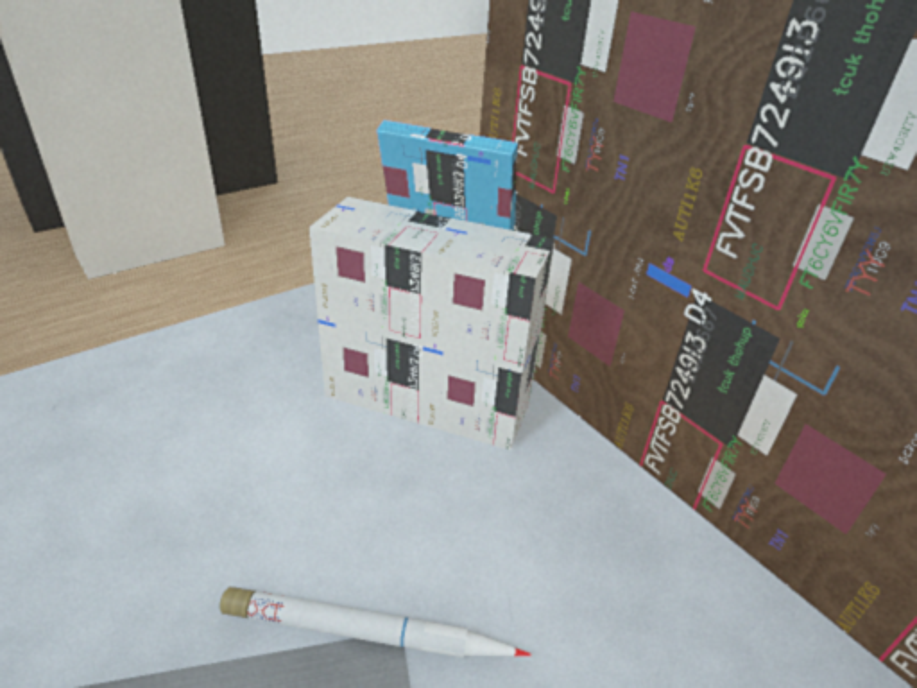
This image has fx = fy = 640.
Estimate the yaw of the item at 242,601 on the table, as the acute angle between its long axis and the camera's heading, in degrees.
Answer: Around 83°
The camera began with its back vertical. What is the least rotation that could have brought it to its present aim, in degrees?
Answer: Around 37°
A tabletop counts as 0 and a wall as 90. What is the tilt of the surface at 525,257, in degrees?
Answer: Around 0°
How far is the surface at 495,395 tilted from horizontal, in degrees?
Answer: Around 90°
